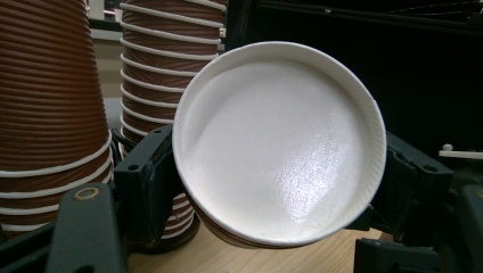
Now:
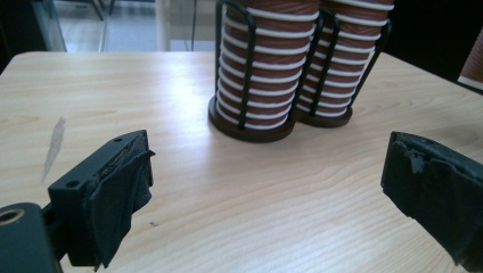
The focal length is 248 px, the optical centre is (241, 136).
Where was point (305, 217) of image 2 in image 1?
out of view
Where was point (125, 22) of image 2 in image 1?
out of view
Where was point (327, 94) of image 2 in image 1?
hidden
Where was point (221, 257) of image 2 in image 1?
out of view
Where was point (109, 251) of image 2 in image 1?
on the gripper
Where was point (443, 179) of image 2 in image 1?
on the gripper
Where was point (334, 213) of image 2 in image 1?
out of view
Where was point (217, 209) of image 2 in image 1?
out of view
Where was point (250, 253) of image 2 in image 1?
out of view
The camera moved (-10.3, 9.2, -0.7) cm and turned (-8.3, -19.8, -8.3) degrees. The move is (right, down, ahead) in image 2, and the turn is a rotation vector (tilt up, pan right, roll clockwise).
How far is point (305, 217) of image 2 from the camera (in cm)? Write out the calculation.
In image 1: out of view, so can't triangulate
Depth ≈ 20.2 cm
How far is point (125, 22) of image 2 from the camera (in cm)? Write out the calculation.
In image 1: out of view, so can't triangulate
Depth ≈ 286.5 cm
